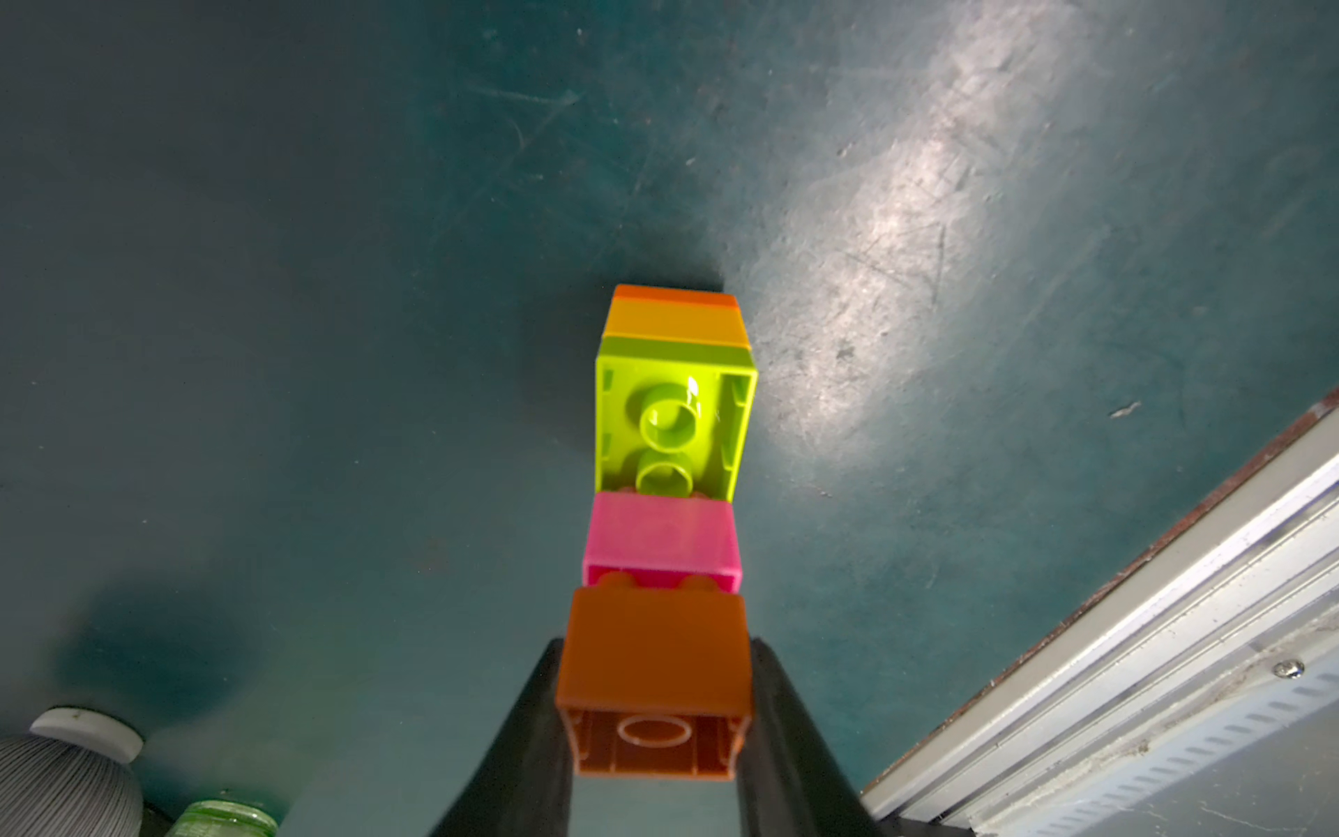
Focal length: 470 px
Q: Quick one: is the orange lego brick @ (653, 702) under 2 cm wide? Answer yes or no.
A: No
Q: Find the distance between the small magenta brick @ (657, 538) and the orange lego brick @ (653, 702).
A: 2.8 cm
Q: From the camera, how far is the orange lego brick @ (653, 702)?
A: 7.6 cm
